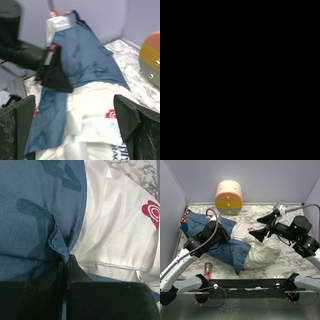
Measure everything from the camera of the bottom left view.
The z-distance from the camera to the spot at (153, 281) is 18.0cm.
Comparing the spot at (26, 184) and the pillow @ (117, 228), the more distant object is the pillow @ (117, 228).
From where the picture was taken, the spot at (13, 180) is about 9.5cm away.
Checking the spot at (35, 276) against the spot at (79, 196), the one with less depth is the spot at (35, 276).
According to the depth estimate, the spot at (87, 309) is 2.9cm from the camera.
